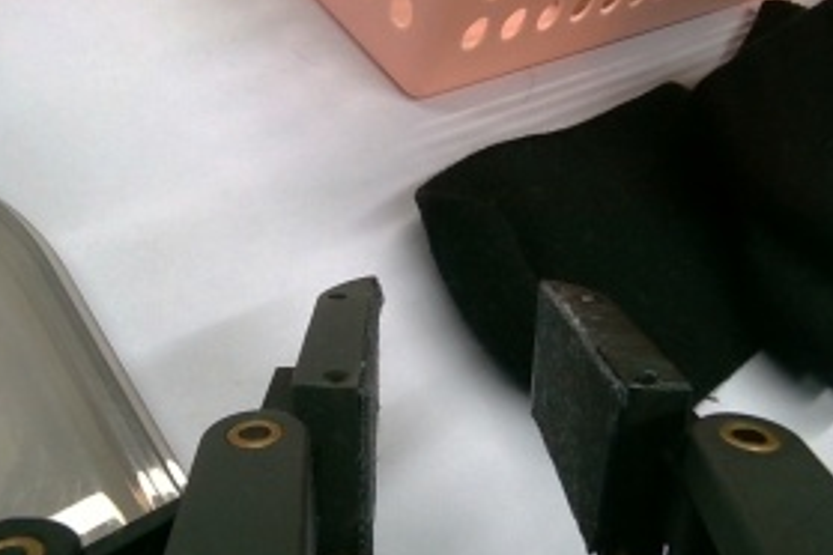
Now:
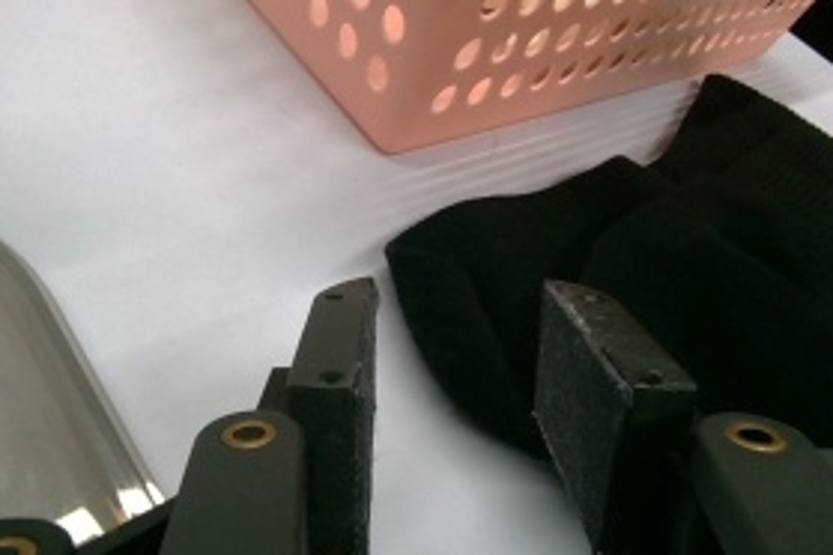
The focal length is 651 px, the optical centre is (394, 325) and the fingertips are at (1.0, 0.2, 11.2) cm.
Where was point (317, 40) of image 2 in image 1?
out of view
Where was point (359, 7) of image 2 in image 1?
out of view
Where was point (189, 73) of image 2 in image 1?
[201, 20]
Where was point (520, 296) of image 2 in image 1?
[560, 246]
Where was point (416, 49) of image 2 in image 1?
out of view
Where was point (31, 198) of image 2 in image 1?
[38, 159]
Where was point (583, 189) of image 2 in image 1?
[629, 119]
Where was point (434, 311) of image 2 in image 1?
[473, 262]
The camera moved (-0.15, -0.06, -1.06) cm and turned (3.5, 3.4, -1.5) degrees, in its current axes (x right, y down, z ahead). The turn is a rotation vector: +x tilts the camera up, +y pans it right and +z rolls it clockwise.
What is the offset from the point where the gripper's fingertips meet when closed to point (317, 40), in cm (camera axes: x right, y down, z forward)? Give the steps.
Same point in image 1: out of view, so can't triangulate
Depth: about 19.8 cm
Right of the camera = (x - centre x) * depth / focal length = (317 - 394) * 19.8 / 651 = -2.3 cm
Down from the camera = (y - centre y) * depth / focal length = (40 - 325) * 19.8 / 651 = -8.7 cm
Offset = (right, down, depth) - fingertips = (-2.3, -8.7, 19.8) - (1.0, 0.2, 11.2) = (-3.3, -8.9, 8.6) cm
Between the fingers? no
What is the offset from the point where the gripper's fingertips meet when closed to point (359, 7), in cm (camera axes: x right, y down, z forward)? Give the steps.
Same point in image 1: out of view, so can't triangulate
Depth: about 17.9 cm
Right of the camera = (x - centre x) * depth / focal length = (359 - 394) * 17.9 / 651 = -1.0 cm
Down from the camera = (y - centre y) * depth / focal length = (7 - 325) * 17.9 / 651 = -8.7 cm
Offset = (right, down, depth) - fingertips = (-1.0, -8.7, 17.9) - (1.0, 0.2, 11.2) = (-2.0, -8.9, 6.7) cm
Between the fingers? no
